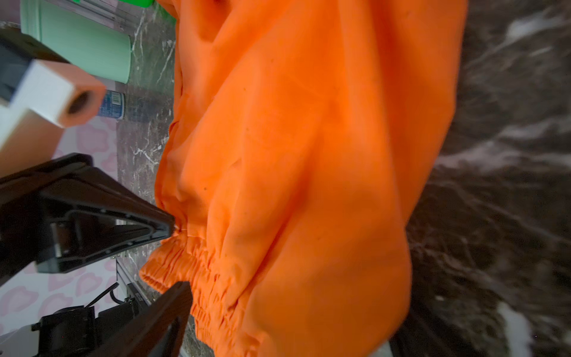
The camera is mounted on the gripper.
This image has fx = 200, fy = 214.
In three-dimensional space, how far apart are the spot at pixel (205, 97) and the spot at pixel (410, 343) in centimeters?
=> roughly 19.2 cm
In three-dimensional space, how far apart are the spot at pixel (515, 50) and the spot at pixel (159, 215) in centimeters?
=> roughly 21.6 cm
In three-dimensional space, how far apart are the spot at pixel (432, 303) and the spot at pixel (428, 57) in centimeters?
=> roughly 9.4 cm
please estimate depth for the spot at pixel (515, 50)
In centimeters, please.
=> That's 6.7 cm.
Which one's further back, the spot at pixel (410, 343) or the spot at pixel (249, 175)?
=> The spot at pixel (249, 175) is further.
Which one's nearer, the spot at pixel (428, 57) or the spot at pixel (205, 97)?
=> Pretty sure it's the spot at pixel (428, 57).
